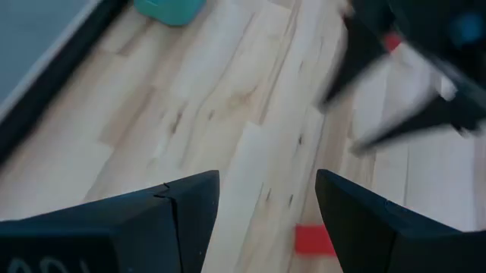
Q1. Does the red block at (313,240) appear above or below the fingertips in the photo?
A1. below

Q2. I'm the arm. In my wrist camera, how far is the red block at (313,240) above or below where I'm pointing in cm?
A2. down by 13.6cm

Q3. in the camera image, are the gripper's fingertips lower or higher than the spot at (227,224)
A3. higher

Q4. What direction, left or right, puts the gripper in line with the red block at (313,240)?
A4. right

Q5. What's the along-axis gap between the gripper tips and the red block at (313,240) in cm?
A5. 11.4cm

